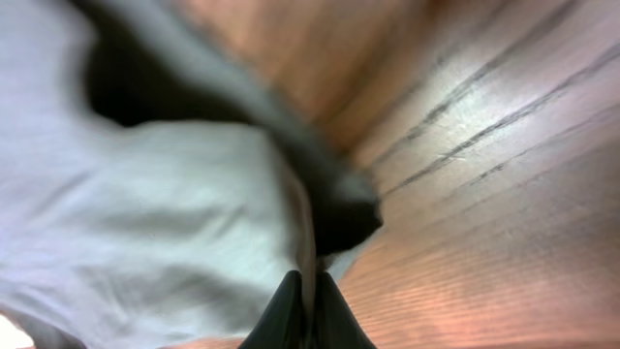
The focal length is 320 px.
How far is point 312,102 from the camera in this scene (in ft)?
0.250

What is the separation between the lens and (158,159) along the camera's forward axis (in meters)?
0.104

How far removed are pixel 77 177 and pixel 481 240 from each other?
0.151m

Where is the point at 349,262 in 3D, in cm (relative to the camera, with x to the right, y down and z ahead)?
(1.6, 3.5, 12.2)

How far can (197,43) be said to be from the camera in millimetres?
75

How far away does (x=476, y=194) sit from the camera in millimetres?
83

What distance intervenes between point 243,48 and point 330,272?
0.090 meters

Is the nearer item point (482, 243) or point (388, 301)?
point (482, 243)

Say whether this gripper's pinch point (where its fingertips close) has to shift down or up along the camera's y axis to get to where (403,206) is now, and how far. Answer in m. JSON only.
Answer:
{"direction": "up", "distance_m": 0.025}

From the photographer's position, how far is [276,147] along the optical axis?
8.9 centimetres

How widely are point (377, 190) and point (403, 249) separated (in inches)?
1.23

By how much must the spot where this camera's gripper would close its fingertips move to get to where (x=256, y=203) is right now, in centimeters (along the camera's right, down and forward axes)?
(-1.7, -2.5, 1.0)

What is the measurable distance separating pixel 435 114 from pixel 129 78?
0.082 metres

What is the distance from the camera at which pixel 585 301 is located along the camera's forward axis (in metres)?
0.104

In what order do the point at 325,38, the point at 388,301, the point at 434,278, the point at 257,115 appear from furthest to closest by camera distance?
the point at 388,301 > the point at 434,278 > the point at 257,115 > the point at 325,38

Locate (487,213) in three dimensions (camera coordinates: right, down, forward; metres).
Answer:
(0.051, 0.011, 0.087)

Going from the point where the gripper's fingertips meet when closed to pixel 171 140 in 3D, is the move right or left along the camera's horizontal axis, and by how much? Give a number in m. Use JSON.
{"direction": "left", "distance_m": 0.041}

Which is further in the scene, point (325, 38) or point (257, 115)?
point (257, 115)

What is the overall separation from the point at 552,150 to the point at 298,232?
0.074 metres

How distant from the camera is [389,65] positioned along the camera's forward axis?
2.55 inches

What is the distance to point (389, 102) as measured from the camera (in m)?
0.071

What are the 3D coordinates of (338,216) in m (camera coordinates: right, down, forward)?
(0.010, 0.014, 0.102)

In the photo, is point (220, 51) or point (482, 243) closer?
point (220, 51)

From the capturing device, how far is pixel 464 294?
0.397 ft

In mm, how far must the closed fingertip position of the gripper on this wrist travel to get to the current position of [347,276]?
46

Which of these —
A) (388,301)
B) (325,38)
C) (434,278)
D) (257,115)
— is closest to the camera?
(325,38)

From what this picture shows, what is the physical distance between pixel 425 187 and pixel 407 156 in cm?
1.2
